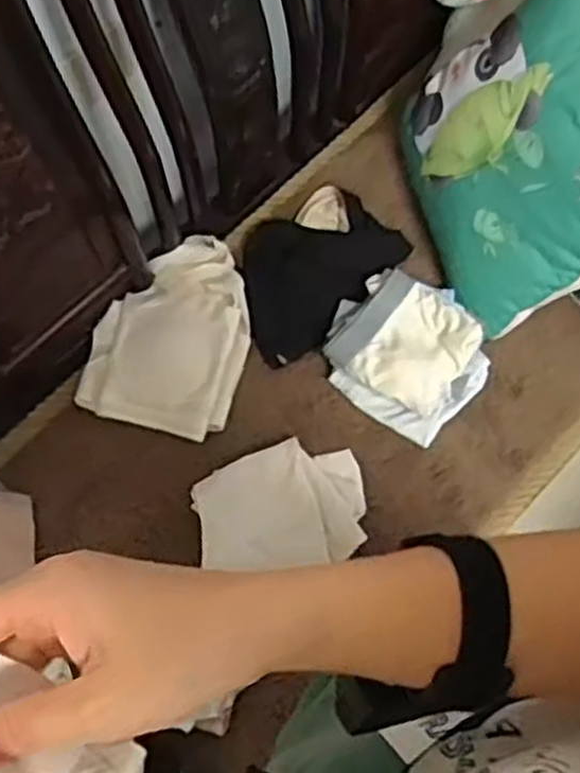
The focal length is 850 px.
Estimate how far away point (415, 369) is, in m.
0.996
